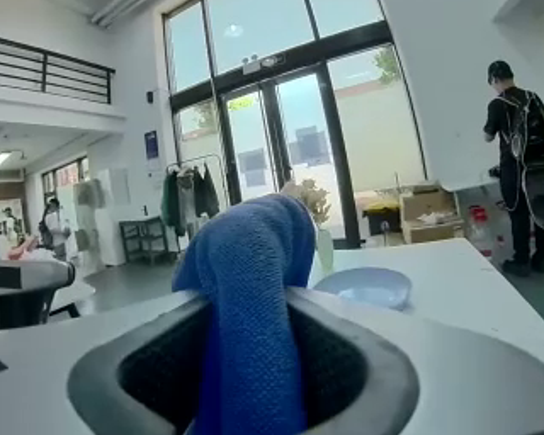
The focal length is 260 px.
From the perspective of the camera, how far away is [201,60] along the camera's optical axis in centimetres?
348.8

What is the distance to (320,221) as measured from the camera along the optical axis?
0.89 meters

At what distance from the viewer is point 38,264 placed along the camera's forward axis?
187mm

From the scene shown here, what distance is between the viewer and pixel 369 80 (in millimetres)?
2792

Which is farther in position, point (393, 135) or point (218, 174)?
point (218, 174)

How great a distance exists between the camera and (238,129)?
11.496ft

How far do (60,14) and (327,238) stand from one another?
551.6cm

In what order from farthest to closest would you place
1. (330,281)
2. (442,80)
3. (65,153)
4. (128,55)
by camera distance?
(65,153)
(128,55)
(442,80)
(330,281)

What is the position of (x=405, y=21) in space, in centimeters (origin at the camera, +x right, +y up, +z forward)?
(158.7, 212.5, 221.4)

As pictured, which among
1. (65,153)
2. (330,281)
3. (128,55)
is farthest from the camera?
(65,153)

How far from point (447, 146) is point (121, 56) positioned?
538.4cm

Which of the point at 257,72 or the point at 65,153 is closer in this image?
the point at 257,72

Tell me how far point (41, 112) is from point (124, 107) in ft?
4.84

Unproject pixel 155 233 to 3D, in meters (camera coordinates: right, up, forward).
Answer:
(-1.858, -0.308, 3.942)

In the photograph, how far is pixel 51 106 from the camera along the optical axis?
2.76 meters

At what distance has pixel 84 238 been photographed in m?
4.17

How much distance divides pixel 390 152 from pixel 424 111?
62.9 centimetres

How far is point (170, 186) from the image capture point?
344.5 cm

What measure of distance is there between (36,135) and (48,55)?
144.6 cm

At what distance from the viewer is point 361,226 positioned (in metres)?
3.13

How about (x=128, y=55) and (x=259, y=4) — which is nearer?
(x=259, y=4)

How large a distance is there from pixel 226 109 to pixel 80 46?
10.150 feet

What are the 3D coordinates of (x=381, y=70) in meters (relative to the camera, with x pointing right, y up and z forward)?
(1.396, 1.742, 2.710)
